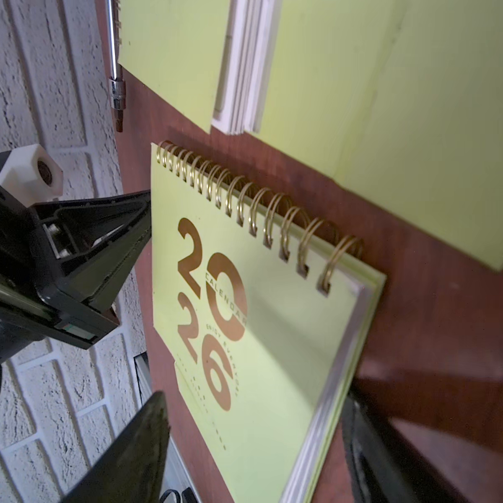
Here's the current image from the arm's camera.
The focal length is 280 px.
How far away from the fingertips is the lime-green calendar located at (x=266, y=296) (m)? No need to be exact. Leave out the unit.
0.04

